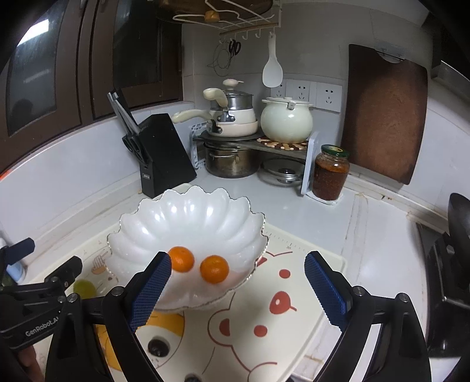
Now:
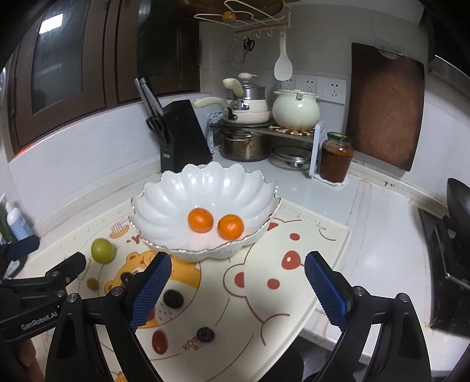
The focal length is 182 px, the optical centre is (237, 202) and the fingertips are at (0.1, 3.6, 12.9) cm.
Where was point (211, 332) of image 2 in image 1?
[198, 380]
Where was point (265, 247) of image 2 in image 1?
[253, 288]
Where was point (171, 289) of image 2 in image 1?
[156, 338]
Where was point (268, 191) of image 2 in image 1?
[254, 223]
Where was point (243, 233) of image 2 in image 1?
[228, 275]
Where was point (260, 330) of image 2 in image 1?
[247, 378]
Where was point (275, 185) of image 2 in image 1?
[263, 218]
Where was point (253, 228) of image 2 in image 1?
[239, 268]
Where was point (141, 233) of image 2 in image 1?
[117, 276]
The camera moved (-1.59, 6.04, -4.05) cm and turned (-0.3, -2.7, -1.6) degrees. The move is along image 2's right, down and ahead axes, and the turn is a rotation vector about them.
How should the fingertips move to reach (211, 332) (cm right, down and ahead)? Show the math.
In image 1: (198, 380)
Lens distortion: too large to triangulate
Estimated depth ≈ 17.9 cm
Right of the camera ≈ -3.2 cm
Down from the camera ≈ 15.9 cm
From the fingertips = (right, down, depth) - fingertips = (-3.2, 15.9, 17.9) - (0.1, 3.6, 12.9) = (-3.3, 12.3, 5.0) cm
Between the fingers? no
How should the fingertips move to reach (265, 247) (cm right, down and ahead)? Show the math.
In image 1: (253, 288)
Lens distortion: too large to triangulate
Estimated depth ≈ 31.2 cm
Right of the camera ≈ 5.0 cm
Down from the camera ≈ 8.0 cm
From the fingertips = (right, down, depth) - fingertips = (5.0, 8.0, 31.2) - (0.1, 3.6, 12.9) = (4.9, 4.4, 18.3) cm
Between the fingers? no
